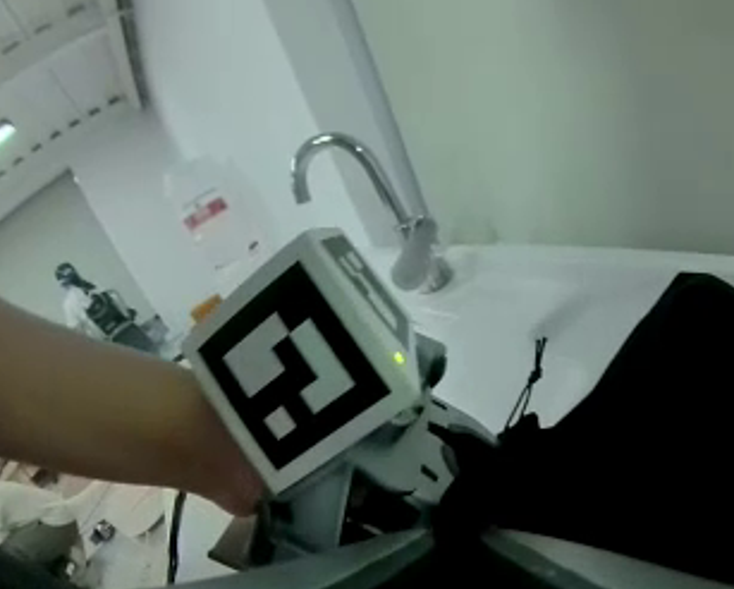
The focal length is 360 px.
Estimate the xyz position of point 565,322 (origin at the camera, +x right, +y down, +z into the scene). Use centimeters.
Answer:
(19.5, 2.4, 32.0)

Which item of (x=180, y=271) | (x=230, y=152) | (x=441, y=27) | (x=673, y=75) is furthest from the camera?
(x=180, y=271)

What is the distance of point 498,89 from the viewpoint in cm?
46.8

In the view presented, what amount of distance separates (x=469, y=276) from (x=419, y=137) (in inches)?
13.23

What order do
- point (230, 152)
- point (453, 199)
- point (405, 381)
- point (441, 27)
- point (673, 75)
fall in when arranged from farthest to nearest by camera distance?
point (230, 152) → point (453, 199) → point (441, 27) → point (673, 75) → point (405, 381)

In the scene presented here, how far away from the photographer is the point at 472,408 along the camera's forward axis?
326 millimetres

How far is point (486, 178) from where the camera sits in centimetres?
57.6

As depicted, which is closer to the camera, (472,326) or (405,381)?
(405,381)

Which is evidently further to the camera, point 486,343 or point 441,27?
point 441,27

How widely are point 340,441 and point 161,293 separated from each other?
4205 millimetres

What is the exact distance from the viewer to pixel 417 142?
68.3cm

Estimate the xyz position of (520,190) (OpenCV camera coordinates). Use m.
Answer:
(0.233, -0.171, 0.528)

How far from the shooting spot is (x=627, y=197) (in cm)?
37.7

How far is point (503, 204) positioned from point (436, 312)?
0.797 ft

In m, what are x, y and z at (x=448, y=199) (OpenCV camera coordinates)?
(0.153, -0.189, 0.694)

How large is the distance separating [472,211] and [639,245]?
0.319 metres

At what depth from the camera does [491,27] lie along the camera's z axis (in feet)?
1.393

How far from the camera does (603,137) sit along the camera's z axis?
0.370 m

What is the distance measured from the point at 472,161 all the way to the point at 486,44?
0.627ft

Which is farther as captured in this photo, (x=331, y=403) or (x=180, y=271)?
(x=180, y=271)

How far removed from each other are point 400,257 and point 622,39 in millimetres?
364

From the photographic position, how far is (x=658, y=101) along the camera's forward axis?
0.962ft

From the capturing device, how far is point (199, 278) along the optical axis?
381.1 centimetres
